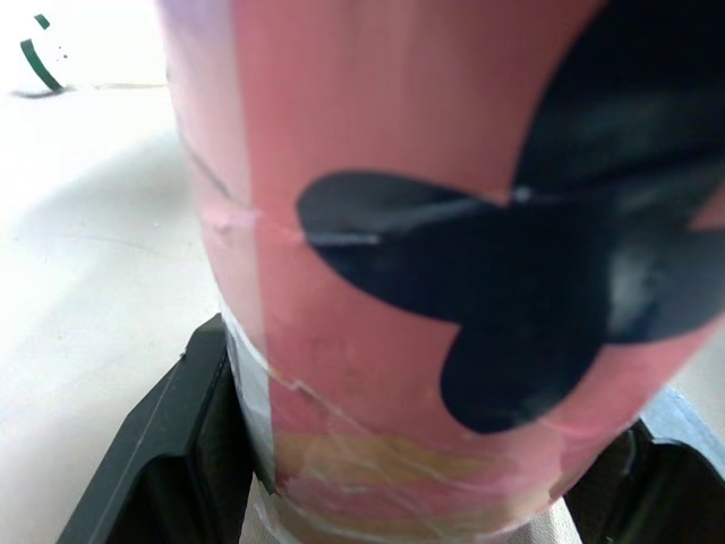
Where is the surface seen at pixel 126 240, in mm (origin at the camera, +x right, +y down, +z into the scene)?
(-79, -10, 146)

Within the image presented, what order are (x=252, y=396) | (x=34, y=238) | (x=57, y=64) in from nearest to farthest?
(x=252, y=396)
(x=34, y=238)
(x=57, y=64)

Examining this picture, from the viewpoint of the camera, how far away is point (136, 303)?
0.13 m

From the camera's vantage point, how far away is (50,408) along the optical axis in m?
0.10

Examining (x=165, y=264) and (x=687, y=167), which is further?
(x=165, y=264)

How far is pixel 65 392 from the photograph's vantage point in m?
0.11

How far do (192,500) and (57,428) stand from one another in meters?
0.06

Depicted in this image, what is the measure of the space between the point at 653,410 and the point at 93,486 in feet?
0.25

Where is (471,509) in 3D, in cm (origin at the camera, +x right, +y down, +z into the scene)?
(1.5, 3.3, 6.1)

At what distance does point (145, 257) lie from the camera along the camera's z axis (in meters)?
0.14

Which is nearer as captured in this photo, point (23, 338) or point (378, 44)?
point (378, 44)

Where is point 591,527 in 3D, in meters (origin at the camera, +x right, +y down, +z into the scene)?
(0.035, 0.039, 0.068)

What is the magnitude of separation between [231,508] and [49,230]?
0.13m

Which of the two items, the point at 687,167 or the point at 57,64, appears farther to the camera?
the point at 57,64

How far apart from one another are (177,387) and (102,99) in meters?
0.22

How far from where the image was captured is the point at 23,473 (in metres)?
0.09

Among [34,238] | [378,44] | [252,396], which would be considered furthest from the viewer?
[34,238]

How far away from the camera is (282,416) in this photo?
0.192ft

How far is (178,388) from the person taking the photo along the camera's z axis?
0.210 feet

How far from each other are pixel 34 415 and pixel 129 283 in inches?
1.66

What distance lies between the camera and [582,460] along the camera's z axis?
0.212 feet

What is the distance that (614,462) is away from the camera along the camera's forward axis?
2.50 inches

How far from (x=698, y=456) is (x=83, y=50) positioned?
294mm
